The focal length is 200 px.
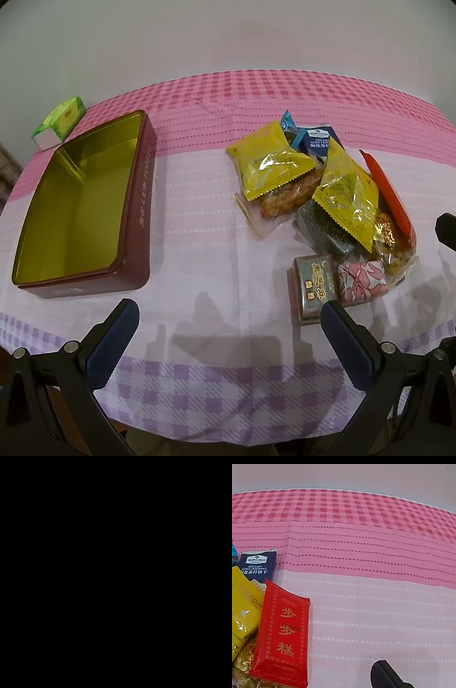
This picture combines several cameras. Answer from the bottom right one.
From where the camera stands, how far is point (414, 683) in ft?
0.602

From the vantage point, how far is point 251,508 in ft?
1.280

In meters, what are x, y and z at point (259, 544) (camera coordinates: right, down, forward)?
(-0.136, -0.055, 0.303)

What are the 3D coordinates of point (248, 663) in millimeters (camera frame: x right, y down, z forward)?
(-85, 80, 153)

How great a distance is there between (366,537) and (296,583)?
0.511 feet

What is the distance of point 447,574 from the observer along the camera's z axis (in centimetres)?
31.1

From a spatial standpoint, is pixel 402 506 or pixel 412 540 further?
pixel 402 506

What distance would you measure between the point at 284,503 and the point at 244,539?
0.460 feet

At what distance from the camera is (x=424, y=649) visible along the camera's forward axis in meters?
0.213

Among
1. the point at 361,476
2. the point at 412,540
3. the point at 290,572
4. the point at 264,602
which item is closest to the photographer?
the point at 264,602

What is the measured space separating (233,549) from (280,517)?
14.5 cm

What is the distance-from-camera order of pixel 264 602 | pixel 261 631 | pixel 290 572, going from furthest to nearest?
1. pixel 290 572
2. pixel 264 602
3. pixel 261 631

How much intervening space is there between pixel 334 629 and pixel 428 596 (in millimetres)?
150

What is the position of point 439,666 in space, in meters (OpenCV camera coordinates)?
(0.122, 0.098, 0.199)

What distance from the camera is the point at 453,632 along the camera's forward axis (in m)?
0.235

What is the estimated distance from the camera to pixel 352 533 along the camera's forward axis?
34.4 centimetres

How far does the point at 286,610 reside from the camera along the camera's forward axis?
0.192 meters

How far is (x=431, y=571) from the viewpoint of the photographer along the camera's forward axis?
1.006 ft

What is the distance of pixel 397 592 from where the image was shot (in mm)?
266

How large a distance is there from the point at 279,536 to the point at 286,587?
11.8cm

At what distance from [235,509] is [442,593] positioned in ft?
1.453

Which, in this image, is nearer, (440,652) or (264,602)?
(264,602)

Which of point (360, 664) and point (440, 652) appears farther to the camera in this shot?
point (440, 652)
